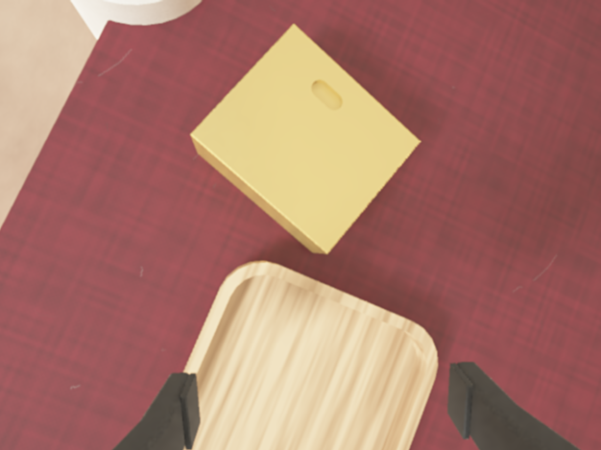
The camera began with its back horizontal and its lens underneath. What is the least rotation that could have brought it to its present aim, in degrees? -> 10
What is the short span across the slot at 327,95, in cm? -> 0.8
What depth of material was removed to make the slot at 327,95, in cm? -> 0.3
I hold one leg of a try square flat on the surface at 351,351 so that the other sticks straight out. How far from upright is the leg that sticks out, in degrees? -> 0
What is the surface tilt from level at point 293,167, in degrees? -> 0
